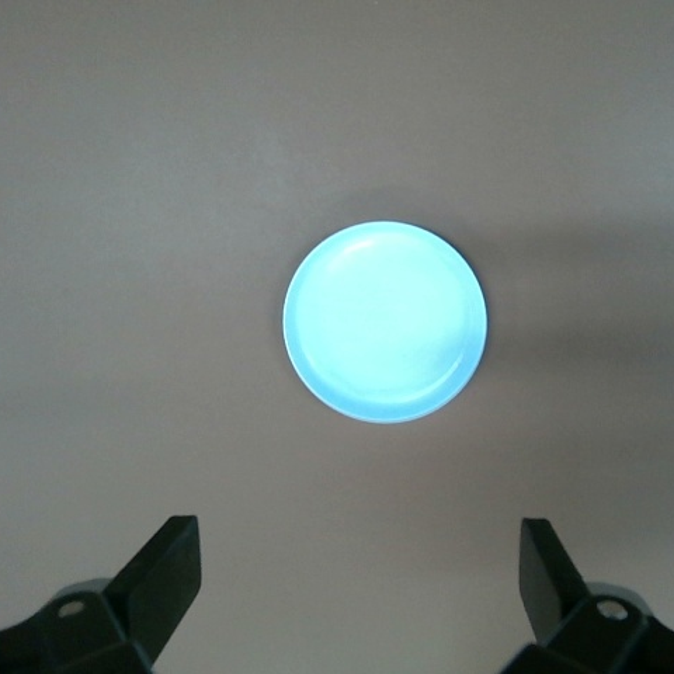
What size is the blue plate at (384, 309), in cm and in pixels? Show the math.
True span ≈ 18.5 cm
Edges: (284, 322), (486, 322)
Span in the image = 486 − 284 = 202 px
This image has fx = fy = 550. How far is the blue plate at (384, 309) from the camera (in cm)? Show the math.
Depth = focal length × true span ÷ span in the image = 550 × 18.5 ÷ 202 = 50.4 cm
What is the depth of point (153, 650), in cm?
12.3
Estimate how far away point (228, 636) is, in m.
0.597
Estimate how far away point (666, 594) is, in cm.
56.9
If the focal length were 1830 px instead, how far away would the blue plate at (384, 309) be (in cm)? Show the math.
Depth = focal length × true span ÷ span in the image = 1830 × 18.5 ÷ 202 = 167.6 cm
